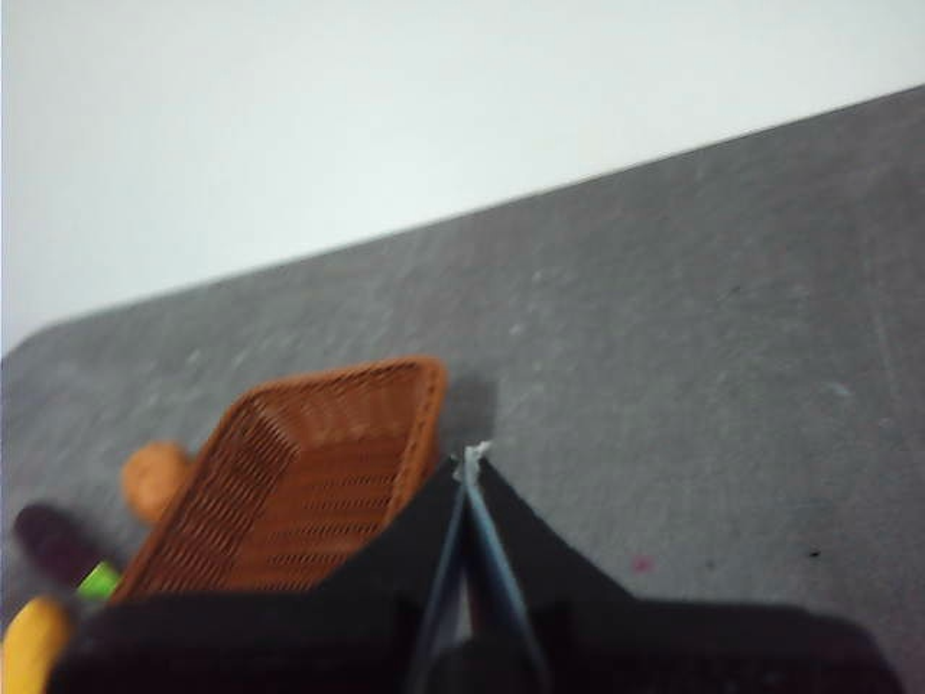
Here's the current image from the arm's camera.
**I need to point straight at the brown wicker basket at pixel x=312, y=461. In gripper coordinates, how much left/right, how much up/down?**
You'd move 13.0 cm to the left and 20.8 cm down.

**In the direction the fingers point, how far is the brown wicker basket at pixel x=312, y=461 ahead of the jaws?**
34.5 cm or so.

